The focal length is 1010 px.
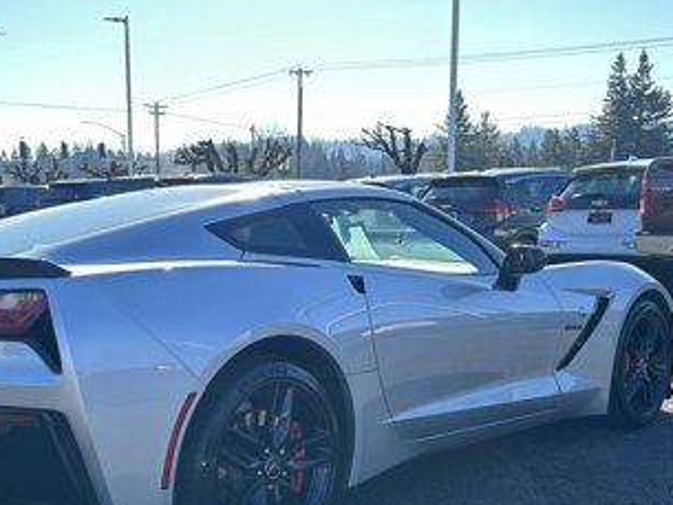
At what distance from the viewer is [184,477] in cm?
311

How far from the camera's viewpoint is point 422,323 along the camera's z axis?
4176 millimetres

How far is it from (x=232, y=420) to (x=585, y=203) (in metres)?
9.39

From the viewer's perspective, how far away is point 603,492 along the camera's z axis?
4459mm

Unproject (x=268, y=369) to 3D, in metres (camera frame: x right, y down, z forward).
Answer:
(-0.23, 0.40, 3.40)

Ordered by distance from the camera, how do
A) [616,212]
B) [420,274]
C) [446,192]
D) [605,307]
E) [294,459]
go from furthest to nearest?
[446,192] → [616,212] → [605,307] → [420,274] → [294,459]

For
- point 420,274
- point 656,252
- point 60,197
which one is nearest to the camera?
point 420,274

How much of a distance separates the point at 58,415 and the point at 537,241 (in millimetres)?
11676

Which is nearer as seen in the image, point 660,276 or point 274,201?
point 274,201

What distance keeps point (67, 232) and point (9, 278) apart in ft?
1.87

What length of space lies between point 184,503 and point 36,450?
50cm

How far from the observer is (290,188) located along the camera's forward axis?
4214mm

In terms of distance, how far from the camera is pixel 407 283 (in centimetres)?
418

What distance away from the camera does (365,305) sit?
391 centimetres

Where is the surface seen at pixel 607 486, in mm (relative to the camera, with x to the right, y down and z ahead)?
(1190, 1038, 4559)

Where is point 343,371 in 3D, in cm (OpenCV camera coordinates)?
(2, 44, 375)

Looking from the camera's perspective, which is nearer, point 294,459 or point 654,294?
point 294,459

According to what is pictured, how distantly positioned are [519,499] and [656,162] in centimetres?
623

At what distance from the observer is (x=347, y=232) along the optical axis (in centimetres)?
421

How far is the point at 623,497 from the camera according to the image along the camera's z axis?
4.40m

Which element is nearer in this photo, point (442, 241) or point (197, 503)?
point (197, 503)

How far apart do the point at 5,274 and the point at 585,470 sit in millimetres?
2942

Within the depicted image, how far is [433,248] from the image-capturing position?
4.64 meters
